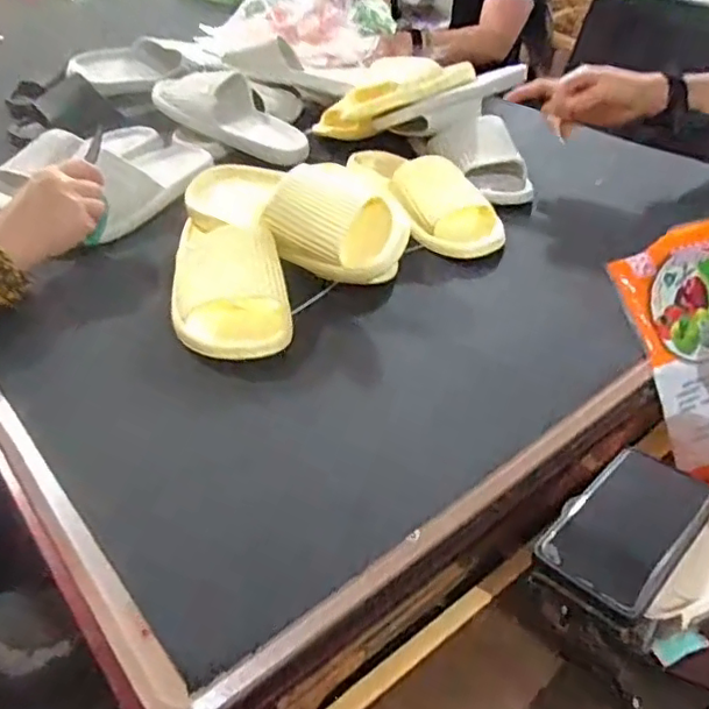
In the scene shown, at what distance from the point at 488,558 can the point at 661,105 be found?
0.648m

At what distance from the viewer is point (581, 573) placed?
45.8 cm

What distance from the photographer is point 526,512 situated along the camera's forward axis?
0.547m

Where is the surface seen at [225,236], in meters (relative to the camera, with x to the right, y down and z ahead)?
(-0.124, -0.113, 0.622)

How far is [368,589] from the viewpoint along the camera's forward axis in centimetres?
43.4

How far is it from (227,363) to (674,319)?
16.43 inches

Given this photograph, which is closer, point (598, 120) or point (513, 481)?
point (513, 481)

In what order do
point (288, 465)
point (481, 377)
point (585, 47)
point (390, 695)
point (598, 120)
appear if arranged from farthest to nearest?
point (585, 47) → point (598, 120) → point (481, 377) → point (288, 465) → point (390, 695)

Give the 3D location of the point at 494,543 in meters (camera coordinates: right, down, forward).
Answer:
(0.110, 0.149, 0.531)

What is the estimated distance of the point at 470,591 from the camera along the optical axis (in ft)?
1.753

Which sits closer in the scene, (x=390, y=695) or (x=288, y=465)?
(x=390, y=695)

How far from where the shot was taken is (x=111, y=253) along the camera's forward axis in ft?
2.301

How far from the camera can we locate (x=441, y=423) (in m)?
0.582

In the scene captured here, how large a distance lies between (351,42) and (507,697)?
111.4 centimetres

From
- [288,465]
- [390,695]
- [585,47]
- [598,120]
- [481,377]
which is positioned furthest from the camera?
[585,47]

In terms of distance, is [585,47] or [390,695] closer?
[390,695]

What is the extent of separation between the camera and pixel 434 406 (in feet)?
1.919

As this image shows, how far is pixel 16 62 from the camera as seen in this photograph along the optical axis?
1435 mm

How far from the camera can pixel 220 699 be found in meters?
0.377

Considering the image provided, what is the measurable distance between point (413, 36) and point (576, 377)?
0.936 m

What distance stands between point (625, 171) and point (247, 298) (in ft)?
1.941

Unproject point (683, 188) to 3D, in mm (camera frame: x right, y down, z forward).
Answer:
(442, -224, 885)

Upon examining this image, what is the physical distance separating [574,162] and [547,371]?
43.9 cm
